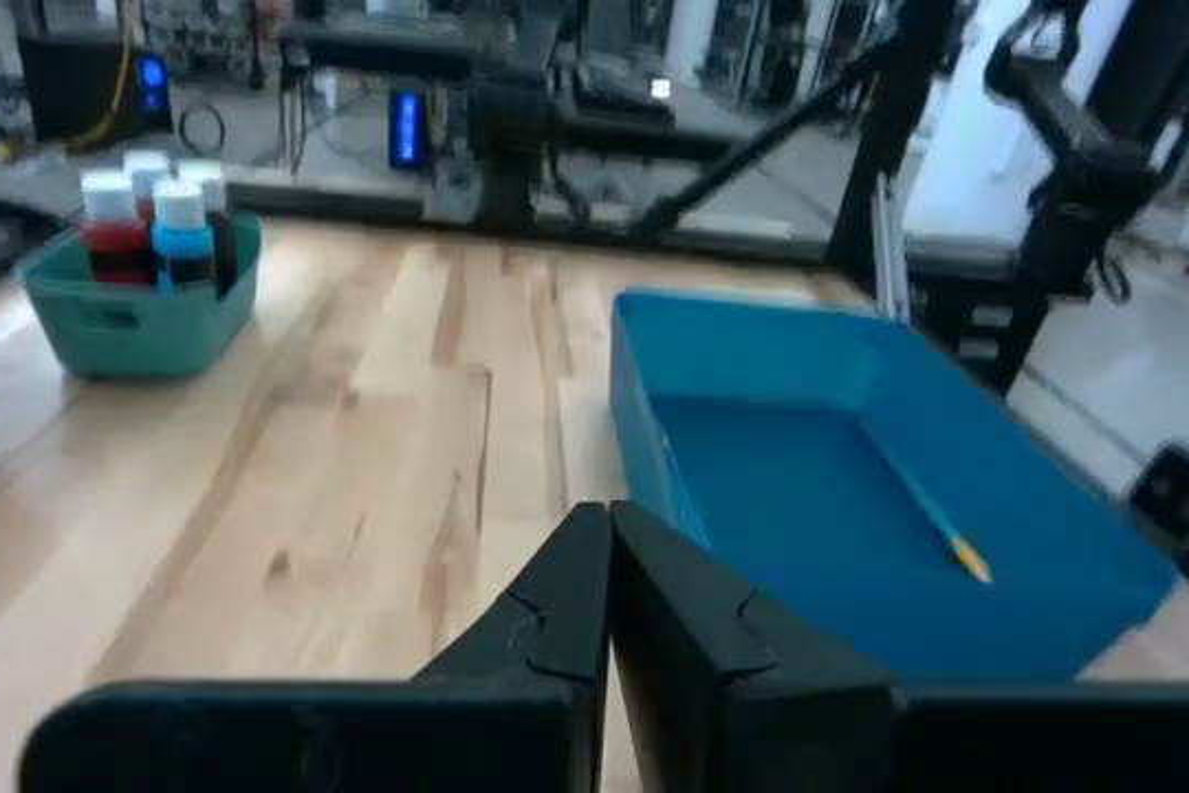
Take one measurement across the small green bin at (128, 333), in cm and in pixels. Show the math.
Actual size ≈ 13.6 cm
Opposite edges: (38, 315), (257, 290)
Size in pixels = sqrt((257 - 38)^2 + (315 - 290)^2) = 220 px
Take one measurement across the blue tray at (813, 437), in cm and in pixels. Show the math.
Actual size ≈ 29.2 cm
Opposite edges: (615, 305), (1107, 647)
Size in pixels = sqrt((1107 - 615)^2 + (647 - 305)^2) = 599 px
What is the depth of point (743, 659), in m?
0.061
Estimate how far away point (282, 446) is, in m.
0.378
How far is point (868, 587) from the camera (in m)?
0.240
